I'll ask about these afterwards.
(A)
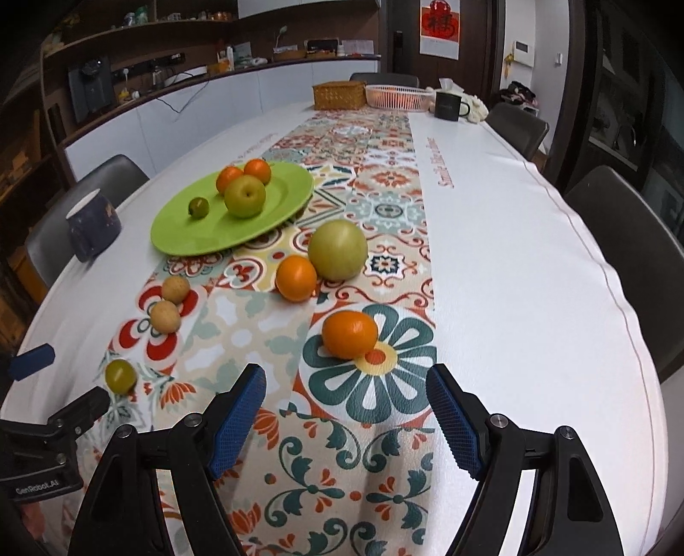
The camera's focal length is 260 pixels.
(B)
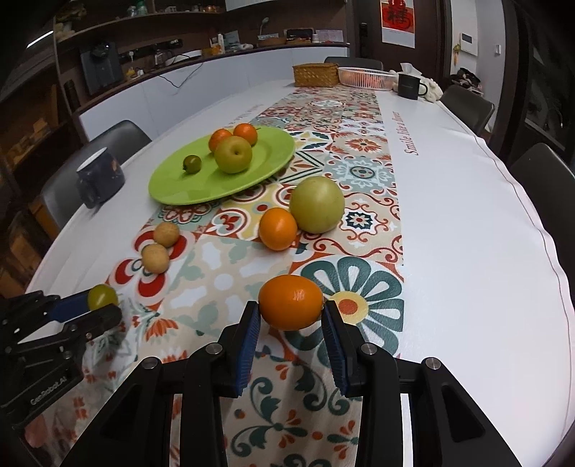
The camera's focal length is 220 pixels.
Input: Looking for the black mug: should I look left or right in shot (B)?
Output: right
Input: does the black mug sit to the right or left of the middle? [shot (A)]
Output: right
